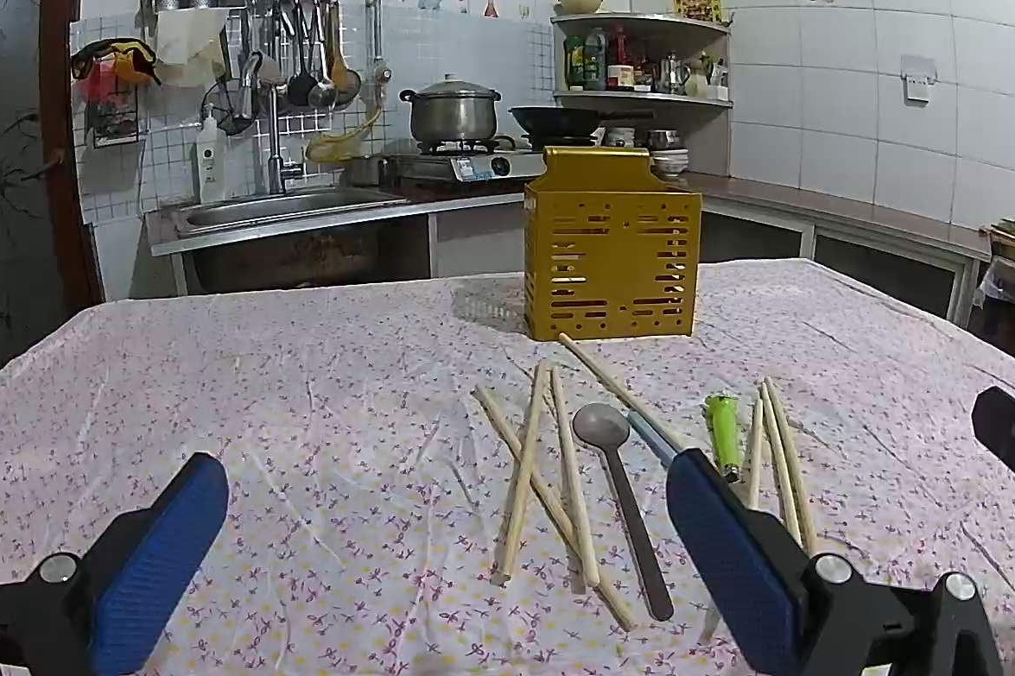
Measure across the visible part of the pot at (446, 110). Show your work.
Real size: about 23.1 cm
Opposite edges: (411, 111), (494, 107)
Apparent size = sqrt((494 - 411)^2 + (111 - 107)^2) = 83 px
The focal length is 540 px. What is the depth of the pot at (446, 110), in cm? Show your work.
Distance from the camera = focal length * real size / apparent size = 540 * 23.1 / 83 = 150.3 cm
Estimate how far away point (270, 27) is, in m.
1.340
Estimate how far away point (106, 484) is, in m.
0.260
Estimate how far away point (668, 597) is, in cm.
18.7
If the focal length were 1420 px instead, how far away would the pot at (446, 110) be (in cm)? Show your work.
Distance from the camera = focal length * real size / apparent size = 1420 * 23.1 / 83 = 395.2 cm
